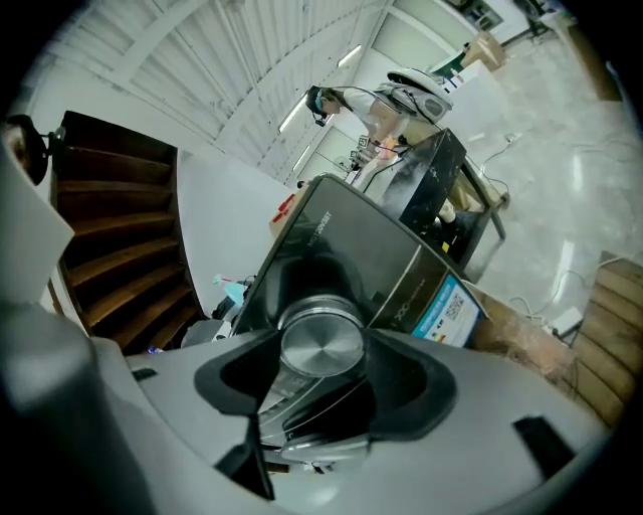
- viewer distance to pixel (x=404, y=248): 0.106 meters
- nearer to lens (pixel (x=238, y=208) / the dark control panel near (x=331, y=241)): the dark control panel near (x=331, y=241)
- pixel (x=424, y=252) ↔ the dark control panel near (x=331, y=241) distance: 0.077 meters
